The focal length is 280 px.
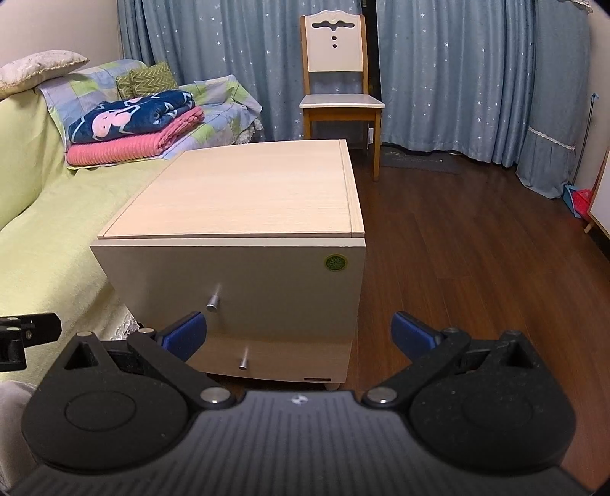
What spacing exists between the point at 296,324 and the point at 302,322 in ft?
0.035

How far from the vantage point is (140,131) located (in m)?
0.806

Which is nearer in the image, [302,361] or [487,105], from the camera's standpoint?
[302,361]

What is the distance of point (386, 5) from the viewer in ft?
3.741

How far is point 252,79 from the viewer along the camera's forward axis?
1481 mm

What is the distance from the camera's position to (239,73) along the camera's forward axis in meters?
1.459

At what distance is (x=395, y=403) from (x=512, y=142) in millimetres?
2040

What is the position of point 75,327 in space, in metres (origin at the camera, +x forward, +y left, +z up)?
(0.417, 0.456, -0.175)

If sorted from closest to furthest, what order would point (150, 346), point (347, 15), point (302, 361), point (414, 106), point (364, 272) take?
point (150, 346) → point (302, 361) → point (364, 272) → point (347, 15) → point (414, 106)

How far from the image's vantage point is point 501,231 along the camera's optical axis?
1021mm

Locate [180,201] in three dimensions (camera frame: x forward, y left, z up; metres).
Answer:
(0.406, 0.185, 0.062)

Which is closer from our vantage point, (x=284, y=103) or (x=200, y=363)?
(x=200, y=363)

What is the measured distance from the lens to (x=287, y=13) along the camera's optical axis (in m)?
1.225

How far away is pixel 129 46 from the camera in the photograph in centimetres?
123.1

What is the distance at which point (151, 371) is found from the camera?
0.066 metres

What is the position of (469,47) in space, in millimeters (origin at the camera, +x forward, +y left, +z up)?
(1188, -1041, 1196)

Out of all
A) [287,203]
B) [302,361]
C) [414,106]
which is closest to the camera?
[287,203]

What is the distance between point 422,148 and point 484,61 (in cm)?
74.8

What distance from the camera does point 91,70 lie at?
894mm

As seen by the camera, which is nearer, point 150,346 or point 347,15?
point 150,346

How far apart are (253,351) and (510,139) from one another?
1941 mm

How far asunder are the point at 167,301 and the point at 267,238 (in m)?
0.205

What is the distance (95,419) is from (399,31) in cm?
182.6
